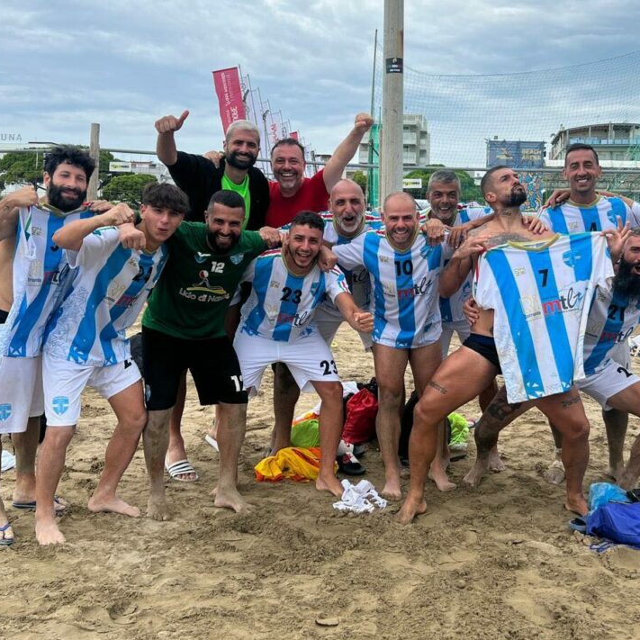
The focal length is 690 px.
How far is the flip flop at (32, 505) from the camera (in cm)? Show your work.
Endpoints: (11, 505), (67, 505)
Physical size ≈ 35.7 cm
Size in pixels = 67 - 11 = 56 px
Distance = focal length * physical size / size in pixels = 690 * 35.7 / 56 = 439.9 cm
